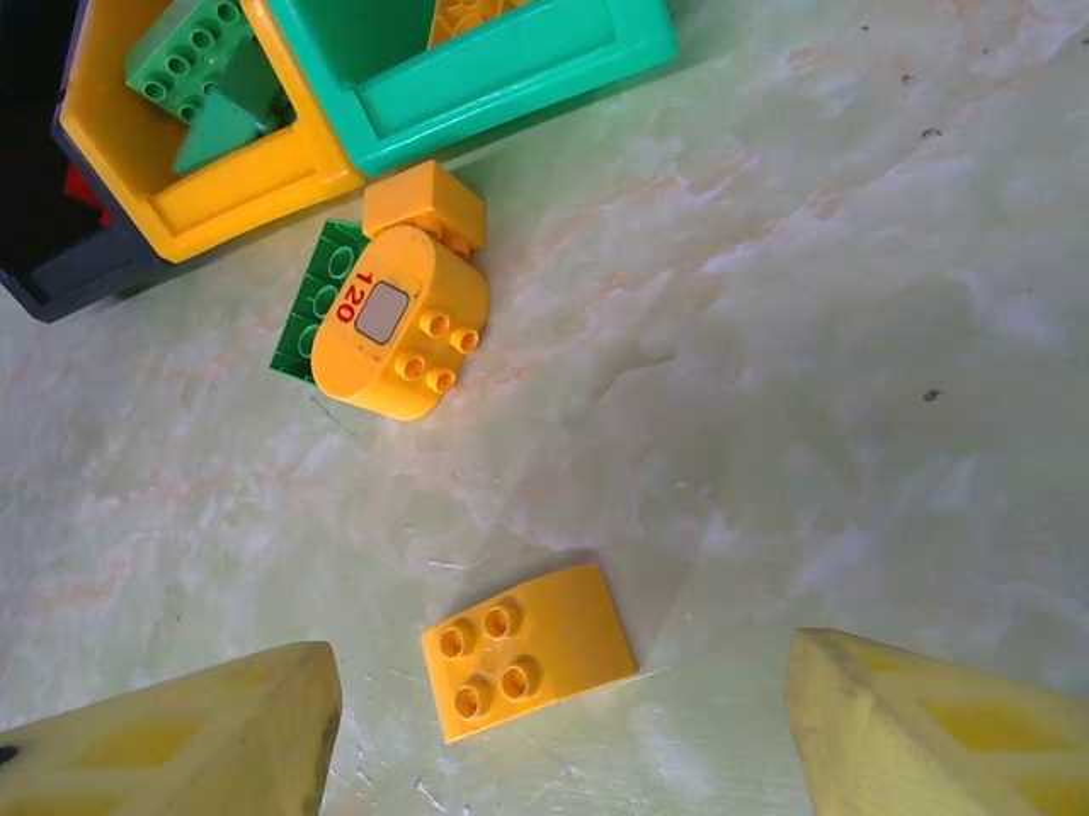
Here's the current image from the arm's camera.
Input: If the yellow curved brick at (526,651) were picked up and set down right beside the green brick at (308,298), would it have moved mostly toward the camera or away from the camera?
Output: away from the camera
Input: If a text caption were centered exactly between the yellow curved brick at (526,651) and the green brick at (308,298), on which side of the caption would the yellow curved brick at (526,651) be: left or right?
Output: right
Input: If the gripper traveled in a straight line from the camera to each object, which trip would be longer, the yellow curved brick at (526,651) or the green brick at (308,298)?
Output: the green brick
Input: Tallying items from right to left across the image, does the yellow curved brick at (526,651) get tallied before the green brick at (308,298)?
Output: yes
